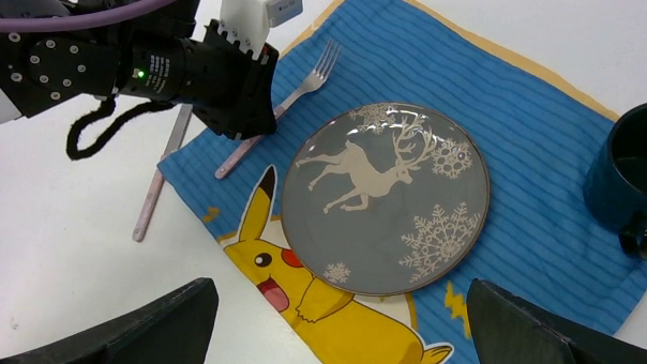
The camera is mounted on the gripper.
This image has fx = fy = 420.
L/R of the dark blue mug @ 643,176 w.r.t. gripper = right
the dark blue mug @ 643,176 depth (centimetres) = 38.3
